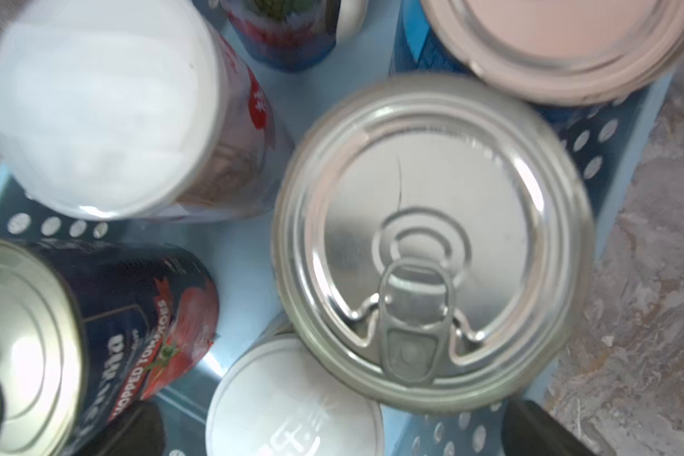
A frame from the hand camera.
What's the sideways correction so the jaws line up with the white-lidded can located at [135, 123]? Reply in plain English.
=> The left/right gap between the gripper fingers and the white-lidded can located at [135, 123] measures 56 millimetres to the left.
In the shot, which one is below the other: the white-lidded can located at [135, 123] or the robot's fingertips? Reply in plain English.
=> In the shot, the robot's fingertips are below the white-lidded can located at [135, 123].
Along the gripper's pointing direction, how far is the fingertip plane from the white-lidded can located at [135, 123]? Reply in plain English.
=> Along the tool axis, the white-lidded can located at [135, 123] sits beyond the tool tip by 38 millimetres.
